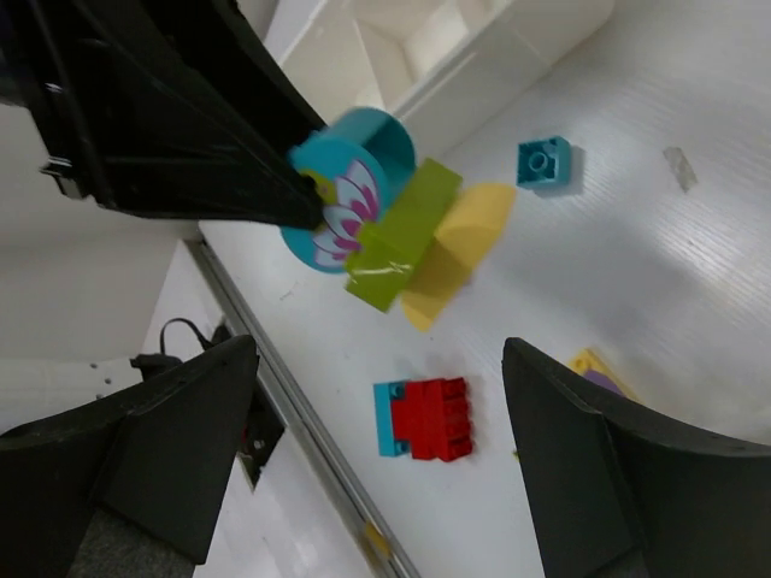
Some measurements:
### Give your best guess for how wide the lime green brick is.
My estimate is 0.7 inches.

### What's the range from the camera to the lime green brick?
Approximately 6.2 inches.

